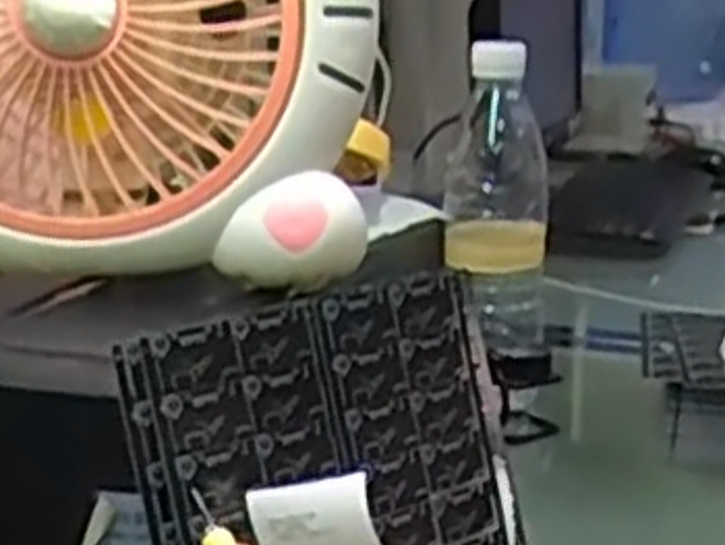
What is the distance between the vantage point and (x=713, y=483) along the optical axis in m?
0.705

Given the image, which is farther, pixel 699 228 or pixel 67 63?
pixel 699 228

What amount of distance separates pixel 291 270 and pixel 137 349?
0.128 m

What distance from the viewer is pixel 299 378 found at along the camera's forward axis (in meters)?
0.534

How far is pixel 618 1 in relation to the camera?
7.253 ft

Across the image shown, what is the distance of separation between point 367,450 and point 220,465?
0.243ft

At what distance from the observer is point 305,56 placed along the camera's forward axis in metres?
0.579

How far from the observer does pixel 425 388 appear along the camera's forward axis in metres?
0.578

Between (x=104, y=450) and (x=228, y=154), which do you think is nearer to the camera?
(x=104, y=450)

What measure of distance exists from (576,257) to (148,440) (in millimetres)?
876

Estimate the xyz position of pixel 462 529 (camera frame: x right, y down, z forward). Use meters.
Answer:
(0.046, 0.117, 0.580)

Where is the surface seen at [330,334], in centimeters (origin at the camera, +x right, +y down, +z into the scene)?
(-1.3, 2.6, 54.8)

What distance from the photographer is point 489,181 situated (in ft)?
2.637

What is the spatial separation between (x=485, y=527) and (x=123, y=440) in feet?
0.603

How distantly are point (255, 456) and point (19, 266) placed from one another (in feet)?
0.522

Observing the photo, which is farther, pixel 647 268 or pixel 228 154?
pixel 647 268

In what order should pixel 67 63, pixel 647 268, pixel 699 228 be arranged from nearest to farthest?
pixel 67 63 < pixel 647 268 < pixel 699 228

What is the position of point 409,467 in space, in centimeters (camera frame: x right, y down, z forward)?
(2.1, 8.6, 56.5)

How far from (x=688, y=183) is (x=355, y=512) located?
4.652 ft

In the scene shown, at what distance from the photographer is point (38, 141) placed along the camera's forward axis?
0.581 m

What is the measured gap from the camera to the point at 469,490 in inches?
23.00

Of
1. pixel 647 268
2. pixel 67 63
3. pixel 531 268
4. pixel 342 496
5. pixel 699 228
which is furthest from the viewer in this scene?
pixel 699 228

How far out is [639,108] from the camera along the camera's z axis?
2.100 meters
